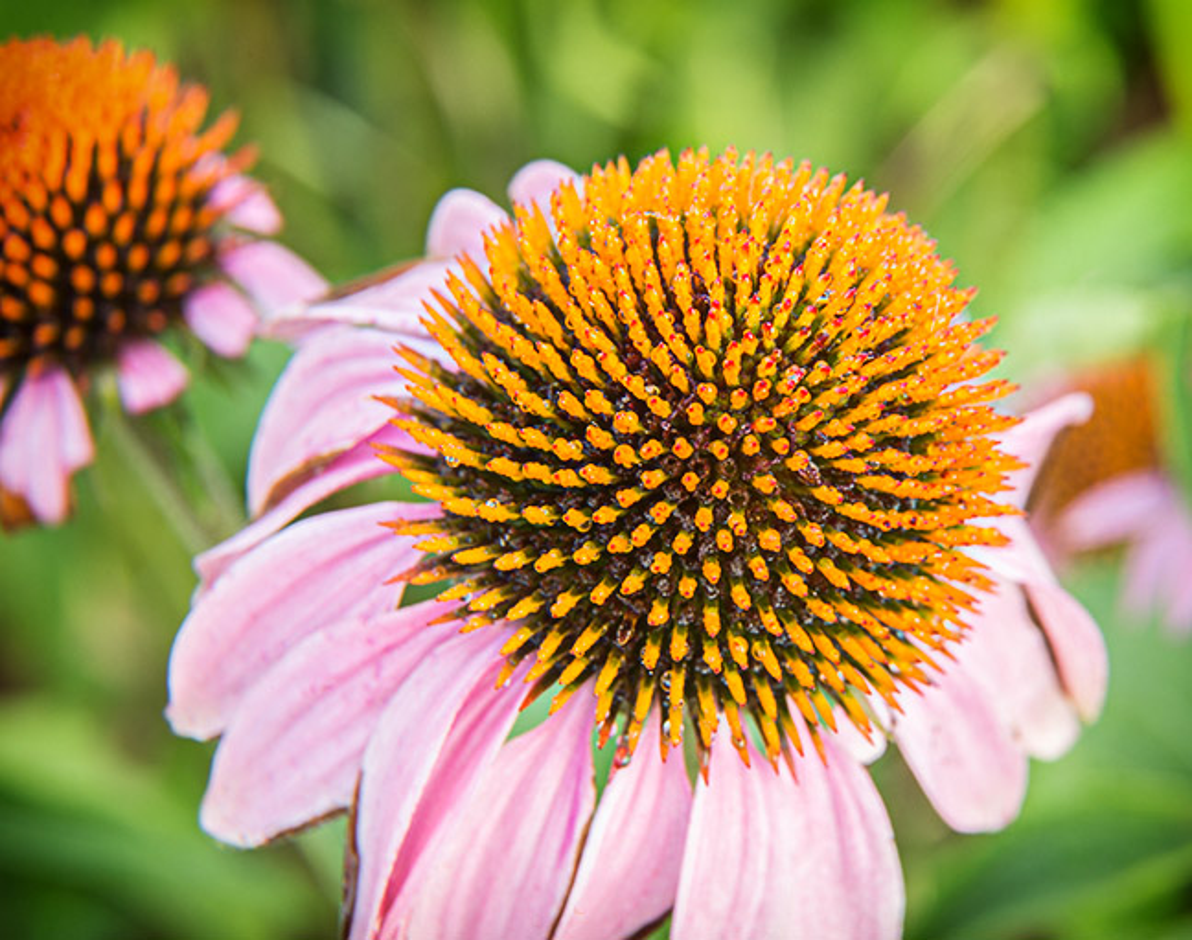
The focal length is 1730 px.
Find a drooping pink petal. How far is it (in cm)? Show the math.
Location: (284, 606)
Endpoints: (166, 710), (433, 504)
Size in pixels = sqrt((433 - 166)^2 + (710 - 504)^2) = 337 px
Physical size ≈ 1.8 cm
Distance = focal length * physical size / size in pixels = 1730 * 1.8 / 337 = 9.2 cm
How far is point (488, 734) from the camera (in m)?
0.089
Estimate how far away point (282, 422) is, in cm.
9.7
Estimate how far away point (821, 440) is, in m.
0.088
